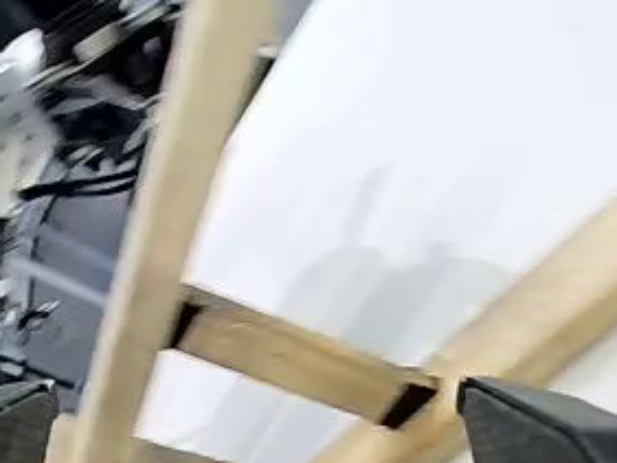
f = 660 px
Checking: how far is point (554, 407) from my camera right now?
81 mm
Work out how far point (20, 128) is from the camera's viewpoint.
404 mm
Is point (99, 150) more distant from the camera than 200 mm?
Yes
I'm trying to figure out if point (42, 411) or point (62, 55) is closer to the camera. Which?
Point (42, 411)
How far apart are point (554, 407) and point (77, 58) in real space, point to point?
364 mm
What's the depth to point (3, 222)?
418 mm
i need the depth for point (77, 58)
388 mm
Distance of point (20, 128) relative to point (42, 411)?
349 mm
